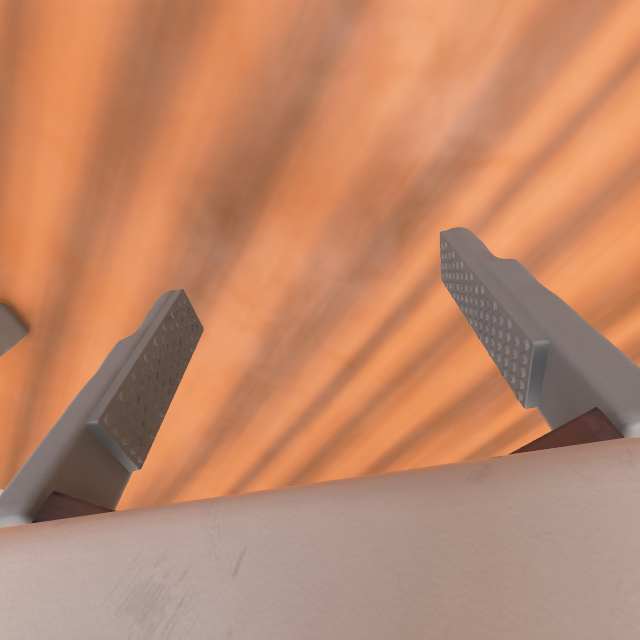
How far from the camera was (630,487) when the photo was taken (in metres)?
0.038

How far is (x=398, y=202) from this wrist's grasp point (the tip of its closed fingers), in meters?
0.066

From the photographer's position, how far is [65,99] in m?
0.147

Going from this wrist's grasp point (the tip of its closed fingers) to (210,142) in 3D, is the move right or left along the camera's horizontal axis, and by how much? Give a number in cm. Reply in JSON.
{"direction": "left", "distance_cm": 4.6}

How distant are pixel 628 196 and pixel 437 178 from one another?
0.096m

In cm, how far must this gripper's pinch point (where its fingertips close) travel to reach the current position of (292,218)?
4.9

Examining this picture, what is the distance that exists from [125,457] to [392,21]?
0.177 meters

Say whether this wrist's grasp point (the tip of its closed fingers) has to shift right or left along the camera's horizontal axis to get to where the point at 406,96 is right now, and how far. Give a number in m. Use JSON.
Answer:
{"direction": "right", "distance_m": 0.040}

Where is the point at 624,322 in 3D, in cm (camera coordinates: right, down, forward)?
(18.7, 0.2, 21.5)

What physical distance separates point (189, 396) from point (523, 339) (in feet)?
0.731

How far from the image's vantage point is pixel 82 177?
0.165m

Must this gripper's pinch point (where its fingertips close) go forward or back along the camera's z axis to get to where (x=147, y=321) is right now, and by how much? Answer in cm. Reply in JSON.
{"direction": "back", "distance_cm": 1.8}

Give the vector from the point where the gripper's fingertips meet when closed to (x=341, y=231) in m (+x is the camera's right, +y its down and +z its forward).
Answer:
(0.014, -0.031, 0.035)

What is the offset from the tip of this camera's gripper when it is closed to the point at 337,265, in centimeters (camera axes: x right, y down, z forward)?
(1.3, -1.5, 4.6)

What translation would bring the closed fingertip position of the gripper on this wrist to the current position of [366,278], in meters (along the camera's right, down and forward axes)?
(0.029, -0.009, 0.050)

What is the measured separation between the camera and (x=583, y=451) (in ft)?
0.142

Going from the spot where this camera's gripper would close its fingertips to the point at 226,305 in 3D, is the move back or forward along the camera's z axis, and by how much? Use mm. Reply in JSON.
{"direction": "forward", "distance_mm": 59}

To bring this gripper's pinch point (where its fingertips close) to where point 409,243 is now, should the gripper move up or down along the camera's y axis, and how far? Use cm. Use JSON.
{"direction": "up", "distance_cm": 2.6}

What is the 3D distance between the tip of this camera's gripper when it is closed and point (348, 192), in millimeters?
56

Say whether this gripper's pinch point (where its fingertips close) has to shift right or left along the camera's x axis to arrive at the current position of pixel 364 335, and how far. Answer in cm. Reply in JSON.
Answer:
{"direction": "right", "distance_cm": 3.1}
